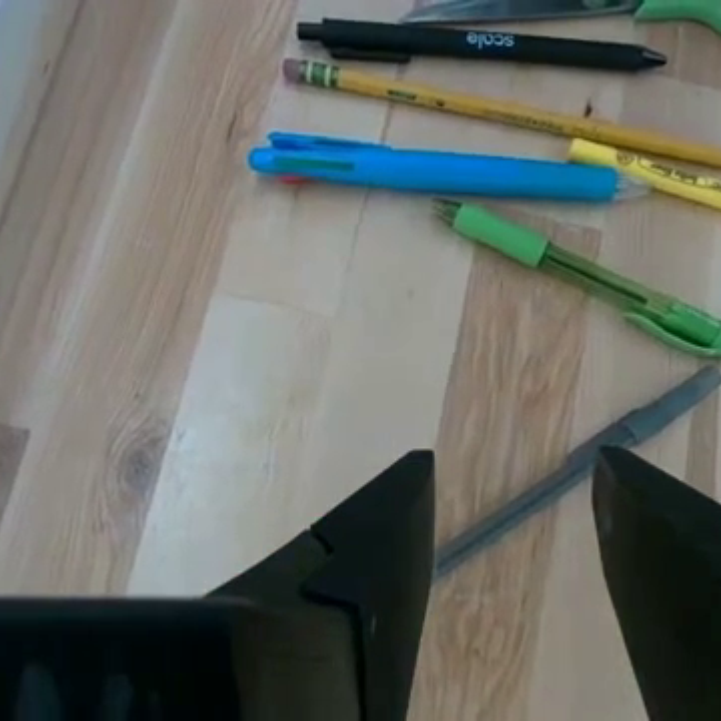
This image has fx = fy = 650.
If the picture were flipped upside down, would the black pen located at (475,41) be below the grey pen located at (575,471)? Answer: yes
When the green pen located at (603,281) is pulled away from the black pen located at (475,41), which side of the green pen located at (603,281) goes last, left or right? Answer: left
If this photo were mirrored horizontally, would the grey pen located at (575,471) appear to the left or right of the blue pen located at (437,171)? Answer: left
